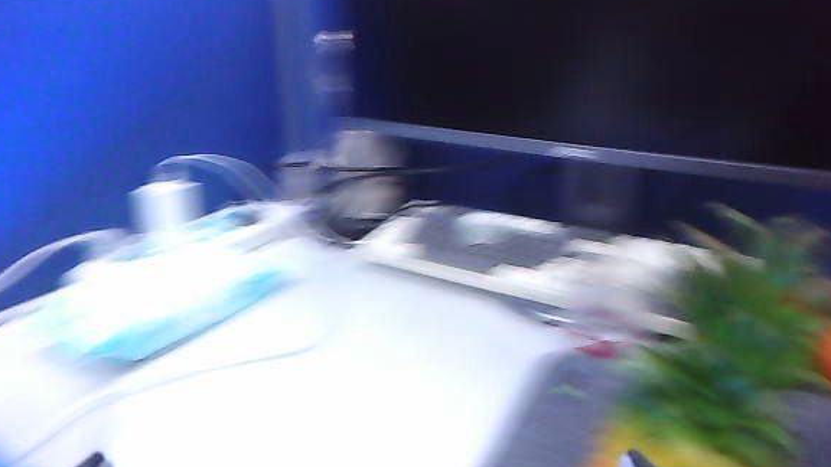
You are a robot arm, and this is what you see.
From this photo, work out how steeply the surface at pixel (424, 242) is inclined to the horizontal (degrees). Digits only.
13
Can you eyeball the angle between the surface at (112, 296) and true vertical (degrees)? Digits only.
88
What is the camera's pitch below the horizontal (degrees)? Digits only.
22
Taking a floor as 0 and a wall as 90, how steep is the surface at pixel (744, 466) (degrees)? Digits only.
51
